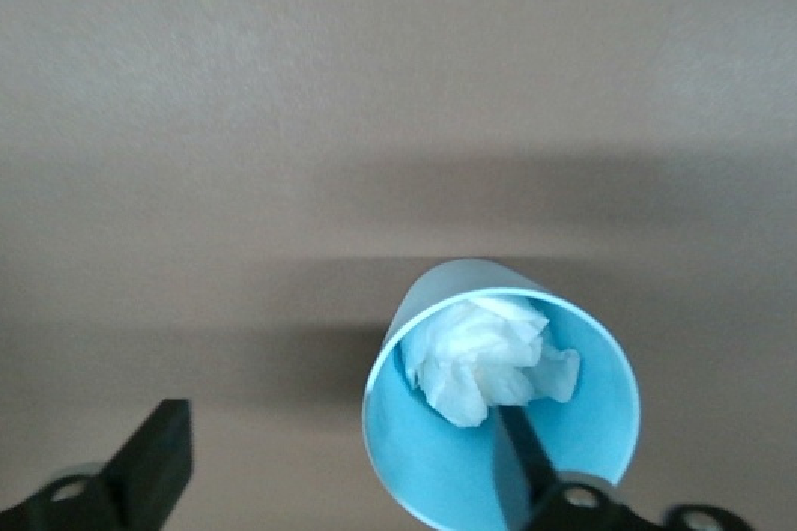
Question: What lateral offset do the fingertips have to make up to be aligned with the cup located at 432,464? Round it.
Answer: 1 in to the right.

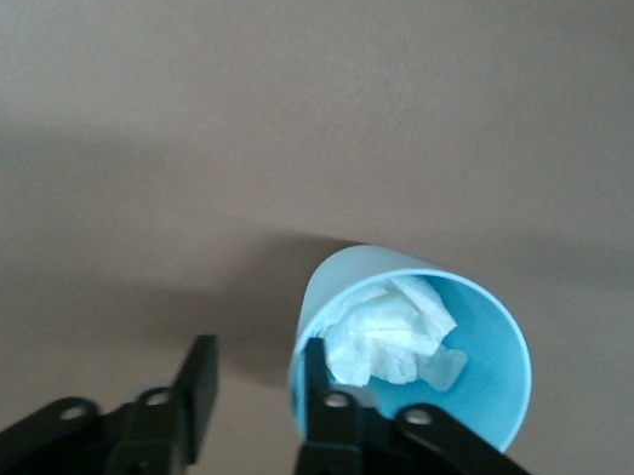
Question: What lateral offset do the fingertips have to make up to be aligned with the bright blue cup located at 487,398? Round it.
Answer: 3 in to the right.

